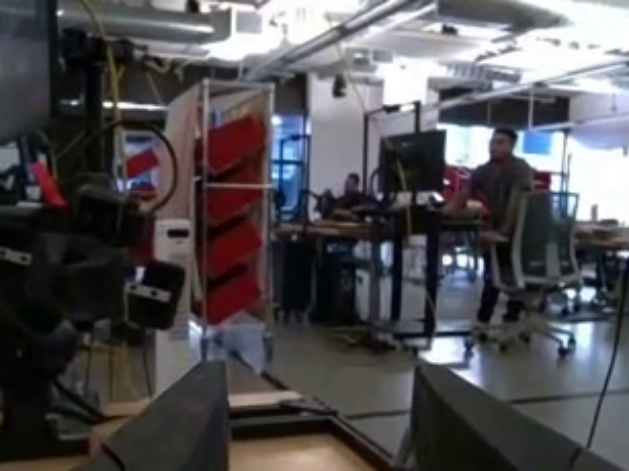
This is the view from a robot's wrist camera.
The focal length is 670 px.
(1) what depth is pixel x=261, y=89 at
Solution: 13.9ft.
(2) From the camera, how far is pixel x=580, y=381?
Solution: 13.2ft.
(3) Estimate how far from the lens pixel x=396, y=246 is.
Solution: 15.4ft.
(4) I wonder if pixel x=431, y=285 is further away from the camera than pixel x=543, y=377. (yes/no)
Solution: Yes.
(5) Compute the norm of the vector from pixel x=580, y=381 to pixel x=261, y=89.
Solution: 8.6ft.
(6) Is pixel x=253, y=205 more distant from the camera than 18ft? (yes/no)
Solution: No.
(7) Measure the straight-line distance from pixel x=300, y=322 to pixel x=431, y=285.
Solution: 3.7ft.
